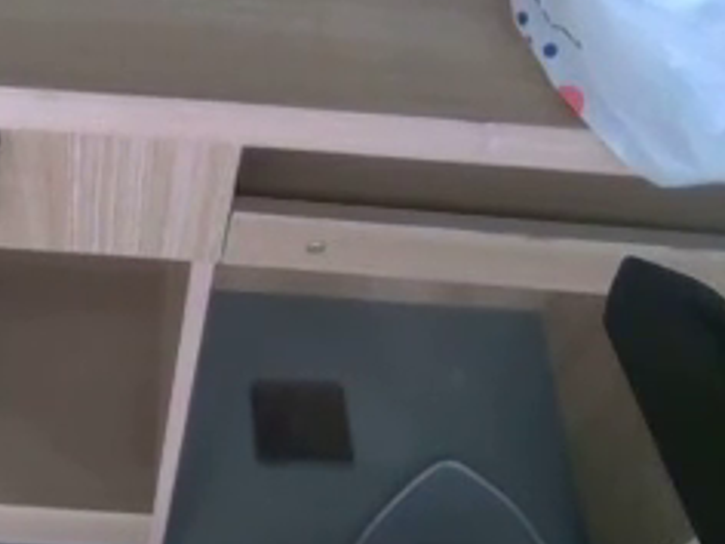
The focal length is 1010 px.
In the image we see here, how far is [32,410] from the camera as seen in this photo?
100.4 centimetres

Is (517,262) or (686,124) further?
(517,262)

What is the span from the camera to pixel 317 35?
572mm

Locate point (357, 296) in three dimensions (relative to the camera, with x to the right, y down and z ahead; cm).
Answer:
(-1.4, 3.6, 135.6)

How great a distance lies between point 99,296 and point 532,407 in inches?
22.00

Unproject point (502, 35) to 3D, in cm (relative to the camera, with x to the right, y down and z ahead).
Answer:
(7.2, -13.0, 60.6)

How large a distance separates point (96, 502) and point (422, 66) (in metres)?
0.592

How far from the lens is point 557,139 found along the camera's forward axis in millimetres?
571

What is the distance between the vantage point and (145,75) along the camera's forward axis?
52.0 cm

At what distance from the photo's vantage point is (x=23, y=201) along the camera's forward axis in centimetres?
57.0

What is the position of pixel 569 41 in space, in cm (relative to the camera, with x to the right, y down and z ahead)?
(9.3, -10.8, 52.7)

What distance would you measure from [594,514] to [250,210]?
2.446 ft

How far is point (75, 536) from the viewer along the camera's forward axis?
1.009 m

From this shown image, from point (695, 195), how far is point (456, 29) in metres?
0.210

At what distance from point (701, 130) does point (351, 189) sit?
0.667ft

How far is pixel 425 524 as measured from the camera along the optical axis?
3.874ft

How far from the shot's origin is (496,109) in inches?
22.27

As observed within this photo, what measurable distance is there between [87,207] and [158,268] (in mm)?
581

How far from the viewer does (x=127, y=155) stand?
55.5cm
